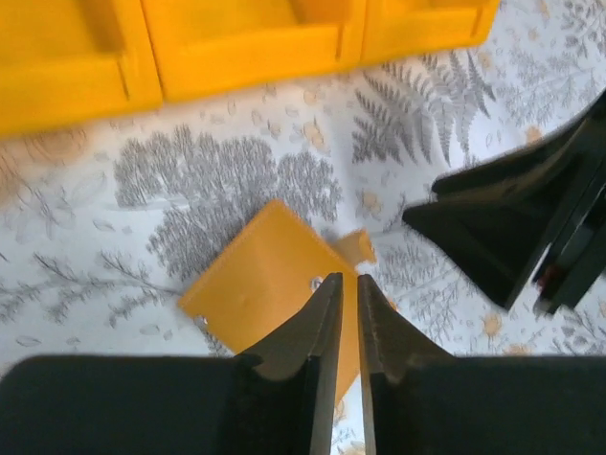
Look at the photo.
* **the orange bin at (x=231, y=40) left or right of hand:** left
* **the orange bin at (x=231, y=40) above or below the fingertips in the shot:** above
